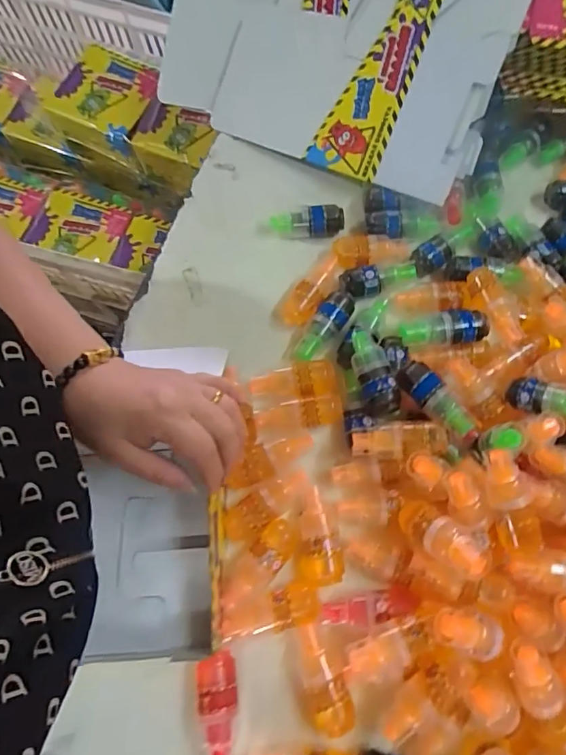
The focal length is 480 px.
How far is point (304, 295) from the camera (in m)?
0.470
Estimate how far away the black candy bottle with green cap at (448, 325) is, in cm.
45.0
